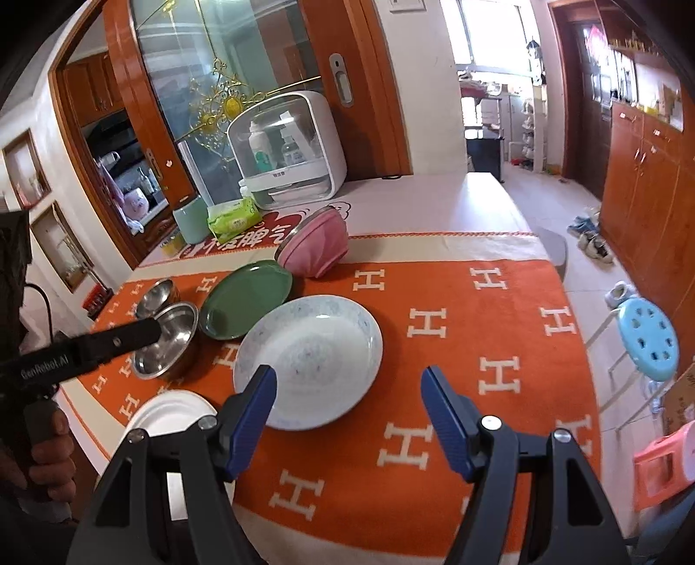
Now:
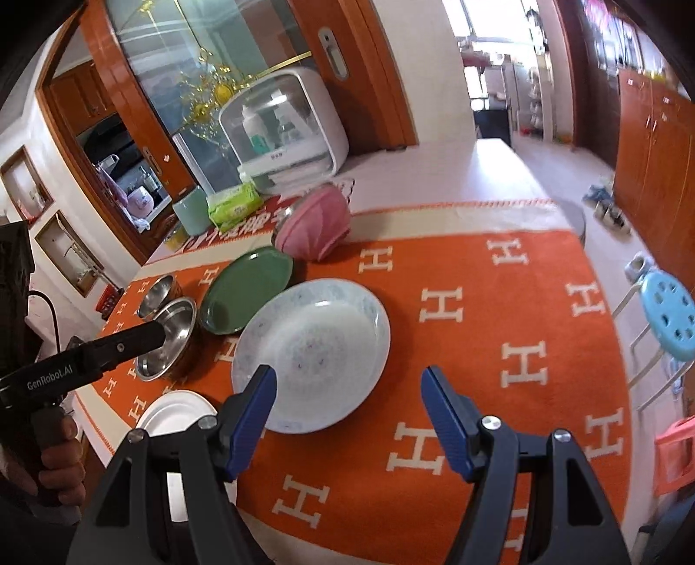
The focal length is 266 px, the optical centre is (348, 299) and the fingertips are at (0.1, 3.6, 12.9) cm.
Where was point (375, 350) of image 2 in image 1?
[368, 359]
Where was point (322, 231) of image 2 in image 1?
[324, 252]
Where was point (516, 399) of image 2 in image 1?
[491, 405]
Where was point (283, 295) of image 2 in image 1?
[284, 307]
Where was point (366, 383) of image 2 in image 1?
[359, 388]
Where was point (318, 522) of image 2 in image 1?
[313, 514]
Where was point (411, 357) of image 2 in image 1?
[399, 366]
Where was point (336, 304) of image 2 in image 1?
[333, 317]
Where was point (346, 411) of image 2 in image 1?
[340, 412]
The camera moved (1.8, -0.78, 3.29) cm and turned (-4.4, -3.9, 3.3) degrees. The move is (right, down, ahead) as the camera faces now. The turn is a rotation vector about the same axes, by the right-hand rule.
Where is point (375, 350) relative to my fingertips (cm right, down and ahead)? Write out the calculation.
Same point in image 1: (368, 359)
Lens distortion: small
Without the rotation = (368, 359) rotated by (4.4, 3.9, -3.3) degrees = (389, 336)
Shift in x = 389 - 375 = 14 px
Pixels from centre = 389 - 348 = 41 px
Depth = (focal length * move right - pixels from centre * move ahead) / shift = (266 * 1.8 - 41 * 3.29) / 14 = (478.8 - 134.89) / 14 = 343.91 / 14 = 24.6 cm
Right of the camera = (x - centre x) * depth / focal length = (375 - 348) * 24.6 / 266 = 2.5 cm
Down from the camera = (y - centre y) * depth / focal length = (350 - 299) * 24.6 / 266 = 4.7 cm
From the fingertips = (right, down, depth) - fingertips = (2.5, 4.7, 24.6) - (0.1, 3.6, 12.9) = (2.4, 1.1, 11.7) cm
Is that point where the fingertips would close? no
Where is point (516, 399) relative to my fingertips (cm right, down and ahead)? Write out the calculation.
Same point in image 1: (491, 405)
Lens distortion: too large to triangulate
Estimated depth ≈ 18.4 cm
Right of the camera ≈ 14.4 cm
Down from the camera ≈ 8.6 cm
From the fingertips = (right, down, depth) - fingertips = (14.4, 8.6, 18.4) - (0.1, 3.6, 12.9) = (14.3, 5.0, 5.5) cm
Is that point where the fingertips would close? no
